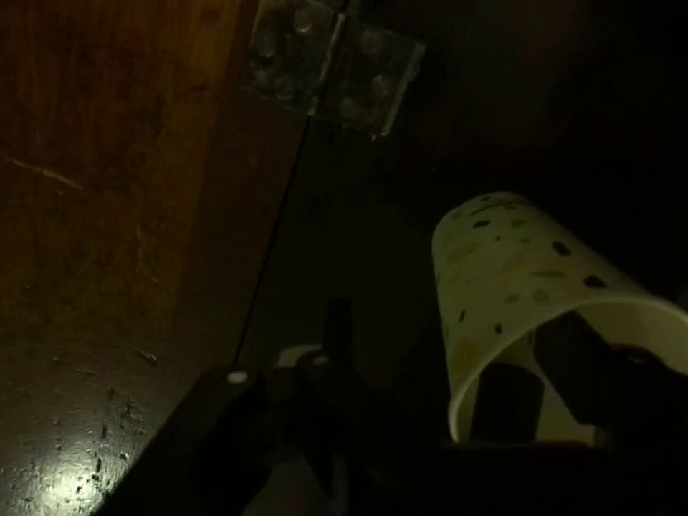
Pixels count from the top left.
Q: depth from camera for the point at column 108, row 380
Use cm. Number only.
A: 30.3
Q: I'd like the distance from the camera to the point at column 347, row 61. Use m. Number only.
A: 0.214
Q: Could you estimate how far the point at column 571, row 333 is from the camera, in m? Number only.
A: 0.141
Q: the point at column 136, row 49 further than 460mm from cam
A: no
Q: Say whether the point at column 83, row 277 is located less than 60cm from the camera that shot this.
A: yes
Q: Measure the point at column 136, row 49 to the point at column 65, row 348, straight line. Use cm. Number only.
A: 16.9
